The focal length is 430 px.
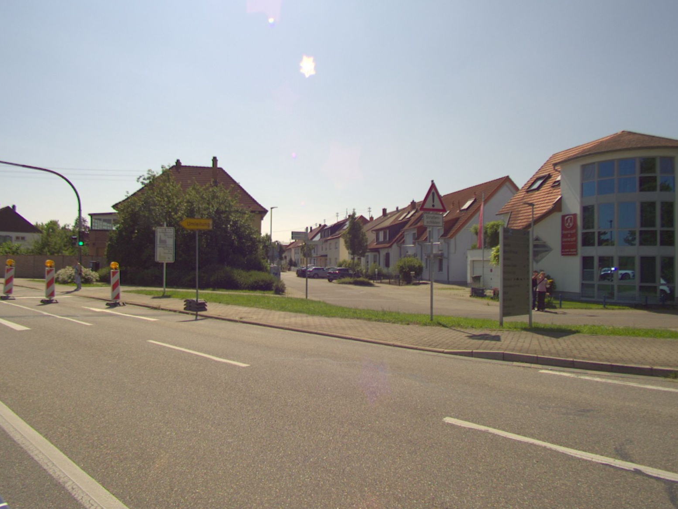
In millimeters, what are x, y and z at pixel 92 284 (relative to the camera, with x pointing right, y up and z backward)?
(-16319, -1946, -27579)

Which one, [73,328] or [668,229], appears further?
[668,229]

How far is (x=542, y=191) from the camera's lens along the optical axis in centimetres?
3065

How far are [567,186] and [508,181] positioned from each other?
49.2ft

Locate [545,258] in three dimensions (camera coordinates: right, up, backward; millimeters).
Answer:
(13796, -230, -30270)

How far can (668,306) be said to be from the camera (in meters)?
23.7

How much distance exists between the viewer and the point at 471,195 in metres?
45.6

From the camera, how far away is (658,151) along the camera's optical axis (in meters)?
24.0

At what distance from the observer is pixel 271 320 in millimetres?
11873

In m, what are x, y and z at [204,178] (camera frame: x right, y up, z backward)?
(-14.11, 7.70, -44.68)

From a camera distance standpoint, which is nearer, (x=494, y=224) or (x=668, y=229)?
(x=668, y=229)

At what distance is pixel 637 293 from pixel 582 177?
6912 millimetres

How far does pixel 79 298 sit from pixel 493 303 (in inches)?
843

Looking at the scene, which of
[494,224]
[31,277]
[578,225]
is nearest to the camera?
[578,225]

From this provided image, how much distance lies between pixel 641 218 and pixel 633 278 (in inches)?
123

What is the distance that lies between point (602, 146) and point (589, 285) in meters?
8.26

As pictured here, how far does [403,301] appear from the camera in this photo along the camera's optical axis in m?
24.7

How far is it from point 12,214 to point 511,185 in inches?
3038

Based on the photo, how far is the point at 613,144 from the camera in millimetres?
26226

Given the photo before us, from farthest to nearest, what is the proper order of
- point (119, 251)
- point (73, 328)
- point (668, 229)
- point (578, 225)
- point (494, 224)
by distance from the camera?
point (494, 224), point (119, 251), point (578, 225), point (668, 229), point (73, 328)

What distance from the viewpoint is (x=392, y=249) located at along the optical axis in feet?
170

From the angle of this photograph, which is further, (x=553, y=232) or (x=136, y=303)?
(x=553, y=232)

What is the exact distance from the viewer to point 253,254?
36168 mm
